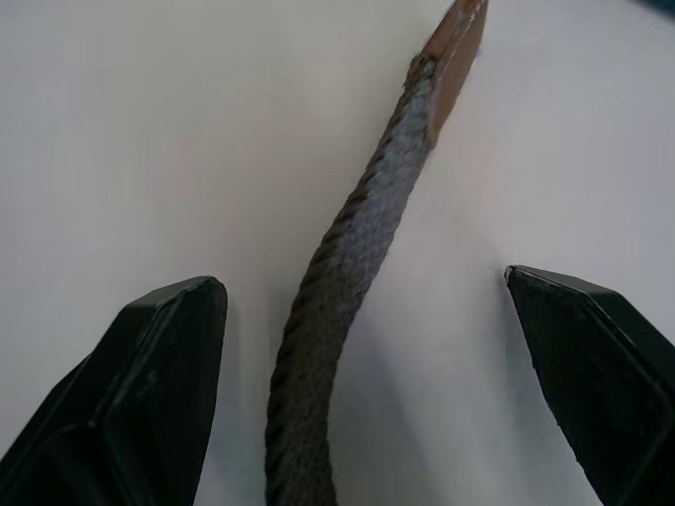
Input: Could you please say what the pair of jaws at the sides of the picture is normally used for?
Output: They are normally used for gripping and picking up objects.
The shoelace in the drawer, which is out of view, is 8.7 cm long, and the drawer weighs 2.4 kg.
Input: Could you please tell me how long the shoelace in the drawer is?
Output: The shoelace in the drawer is 8.7 cm long.
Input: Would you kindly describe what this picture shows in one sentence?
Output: A dark braided cord with a brown end piece lies across a white surface, between two black gripper fingers.
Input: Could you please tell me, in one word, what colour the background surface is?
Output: White
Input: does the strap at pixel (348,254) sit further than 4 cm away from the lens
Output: yep
